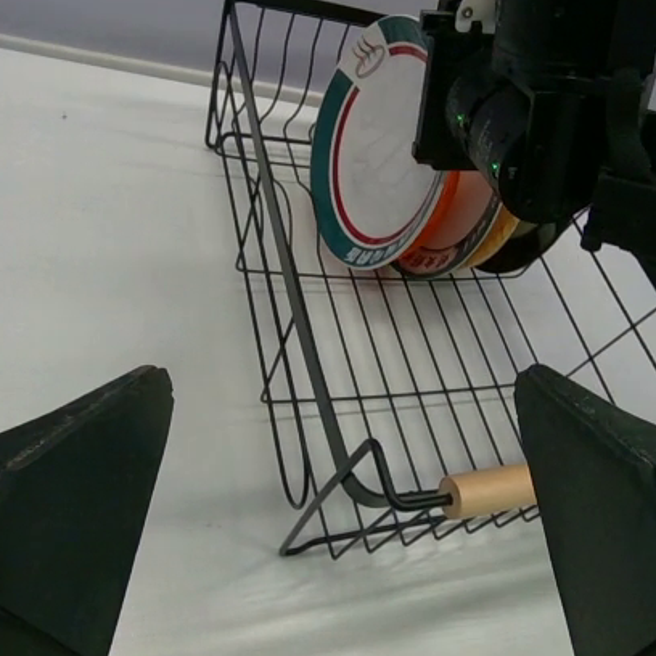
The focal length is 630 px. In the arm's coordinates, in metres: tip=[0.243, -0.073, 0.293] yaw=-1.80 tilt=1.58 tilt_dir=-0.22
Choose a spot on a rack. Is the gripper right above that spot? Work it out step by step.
Rack: at (389, 373)
Where the gripper would land: (180, 634)
Offset right in the image ≈ 0.133 m
Offset up in the image ≈ 0.209 m
Image right, in the arm's axes = (cos(yaw), sin(yaw)) = (cos(-1.80), sin(-1.80)) = (-0.227, -0.974)
Image up, in the arm's axes = (-sin(yaw), cos(yaw)) = (0.974, -0.227)
Move = offset right × image right + offset up × image up = 0.133 × (-0.227, -0.974) + 0.209 × (0.974, -0.227) = (0.173, -0.177) m
Target = tip + move = (0.243, -0.073) + (0.173, -0.177) = (0.416, -0.250) m
Length of the move = √(0.173² + (-0.177)²) = 0.248 m
Lined up (within 0.02 m)? 0.248 ≥ 0.02, so no
